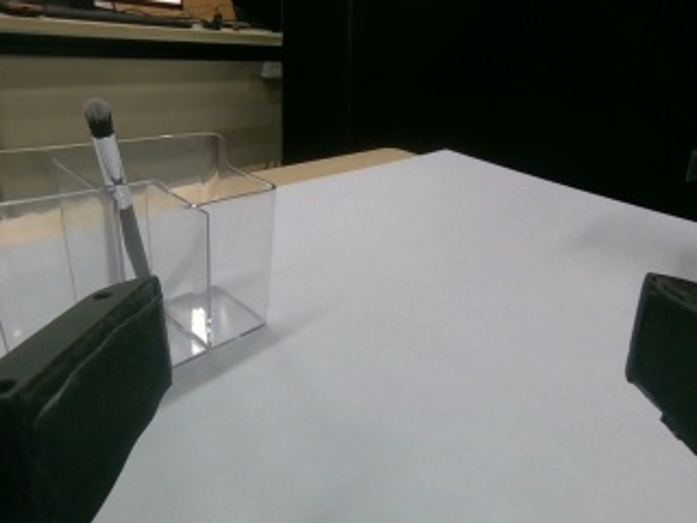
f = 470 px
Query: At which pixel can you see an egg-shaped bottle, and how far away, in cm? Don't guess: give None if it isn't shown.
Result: None
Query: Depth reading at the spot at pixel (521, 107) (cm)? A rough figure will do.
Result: 132cm
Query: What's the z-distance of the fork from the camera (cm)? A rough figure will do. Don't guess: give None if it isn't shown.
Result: None
